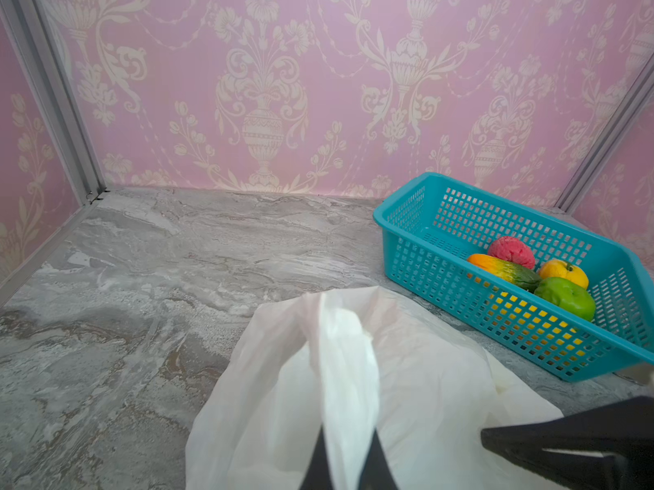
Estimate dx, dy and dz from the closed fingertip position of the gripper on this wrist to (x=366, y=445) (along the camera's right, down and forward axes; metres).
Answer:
(0.003, -0.004, -0.028)

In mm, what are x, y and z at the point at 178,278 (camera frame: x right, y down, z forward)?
(-202, 43, 397)

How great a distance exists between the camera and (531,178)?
2.394 ft

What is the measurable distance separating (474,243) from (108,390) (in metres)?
0.571

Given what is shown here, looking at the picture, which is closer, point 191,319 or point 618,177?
point 191,319

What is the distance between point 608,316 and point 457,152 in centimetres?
43.7

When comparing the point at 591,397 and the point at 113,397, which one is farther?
the point at 591,397

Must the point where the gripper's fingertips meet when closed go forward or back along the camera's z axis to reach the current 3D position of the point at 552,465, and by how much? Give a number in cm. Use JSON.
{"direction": "forward", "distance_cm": 4.1}

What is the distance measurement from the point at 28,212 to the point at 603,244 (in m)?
0.909

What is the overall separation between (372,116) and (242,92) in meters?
0.264

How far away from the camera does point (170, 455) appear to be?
246mm

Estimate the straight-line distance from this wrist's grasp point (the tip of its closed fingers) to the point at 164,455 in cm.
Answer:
23.6

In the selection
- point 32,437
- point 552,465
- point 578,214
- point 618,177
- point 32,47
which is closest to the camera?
point 552,465

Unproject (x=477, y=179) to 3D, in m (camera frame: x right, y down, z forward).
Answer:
(0.407, -0.165, 0.707)

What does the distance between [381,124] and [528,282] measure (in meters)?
0.404

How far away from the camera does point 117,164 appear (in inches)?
22.75

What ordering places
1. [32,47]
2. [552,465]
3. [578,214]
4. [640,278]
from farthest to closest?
[578,214] > [32,47] > [640,278] > [552,465]

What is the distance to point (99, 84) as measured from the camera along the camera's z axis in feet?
1.640

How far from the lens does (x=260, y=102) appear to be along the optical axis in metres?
0.542

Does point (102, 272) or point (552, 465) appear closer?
point (552, 465)

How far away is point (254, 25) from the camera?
1.556 ft

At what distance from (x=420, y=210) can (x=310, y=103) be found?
0.299m

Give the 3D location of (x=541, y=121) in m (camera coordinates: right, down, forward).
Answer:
(0.534, -0.288, 0.636)

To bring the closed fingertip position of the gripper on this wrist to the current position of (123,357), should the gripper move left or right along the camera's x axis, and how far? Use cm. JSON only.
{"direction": "left", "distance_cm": 21.6}

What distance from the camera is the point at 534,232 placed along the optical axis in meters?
0.464

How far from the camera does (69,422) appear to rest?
258 millimetres

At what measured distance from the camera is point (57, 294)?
1.172ft
